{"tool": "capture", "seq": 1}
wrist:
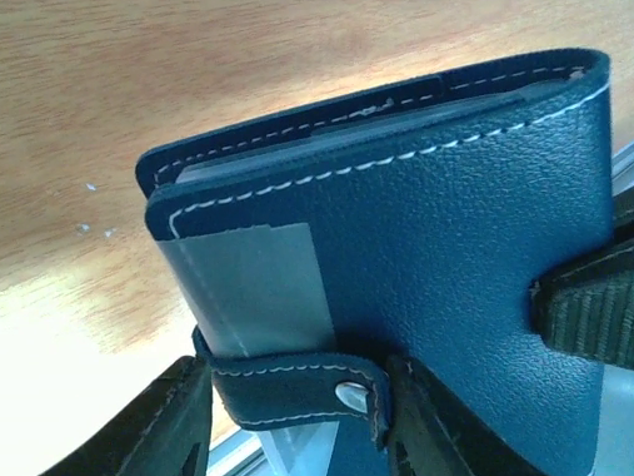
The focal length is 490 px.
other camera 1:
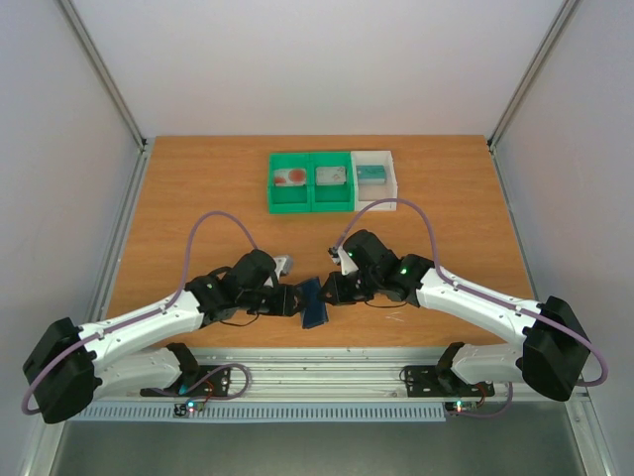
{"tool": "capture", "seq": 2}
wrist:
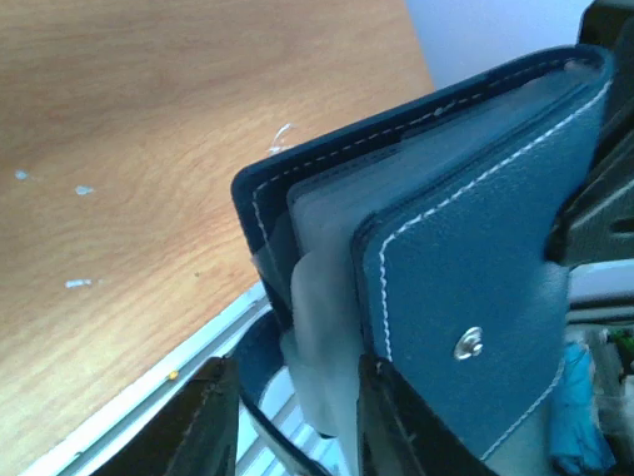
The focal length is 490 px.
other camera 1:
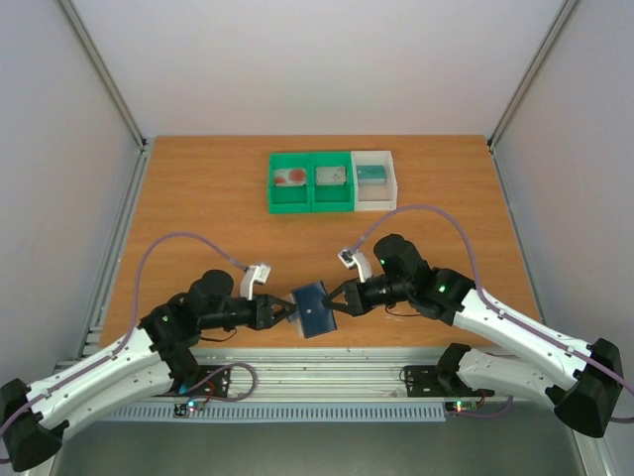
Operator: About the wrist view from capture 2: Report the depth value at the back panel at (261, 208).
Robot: 92 mm.
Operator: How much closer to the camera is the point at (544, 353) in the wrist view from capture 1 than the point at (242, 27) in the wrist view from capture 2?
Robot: 255 mm.
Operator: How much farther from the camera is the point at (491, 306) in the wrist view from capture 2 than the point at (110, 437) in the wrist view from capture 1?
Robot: 50 mm.
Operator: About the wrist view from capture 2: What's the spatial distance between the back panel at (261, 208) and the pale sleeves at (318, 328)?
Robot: 27 mm.
